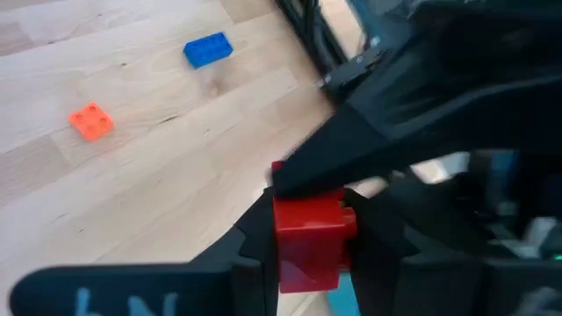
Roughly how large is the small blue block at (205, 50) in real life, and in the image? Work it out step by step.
Real size ≈ 6.5 cm
Edges: (187, 57), (228, 42)
Size in pixels = √((228 - 187)² + (57 - 42)²) = 44 px
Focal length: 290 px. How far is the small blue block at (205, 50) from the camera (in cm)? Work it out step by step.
Distance = focal length · real size / size in pixels = 290 · 6.5 / 44 = 42.8 cm
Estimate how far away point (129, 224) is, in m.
0.330
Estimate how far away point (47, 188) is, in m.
0.298
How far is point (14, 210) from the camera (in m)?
0.281
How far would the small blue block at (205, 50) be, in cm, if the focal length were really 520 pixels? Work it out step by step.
Distance = focal length · real size / size in pixels = 520 · 6.5 / 44 = 76.8 cm
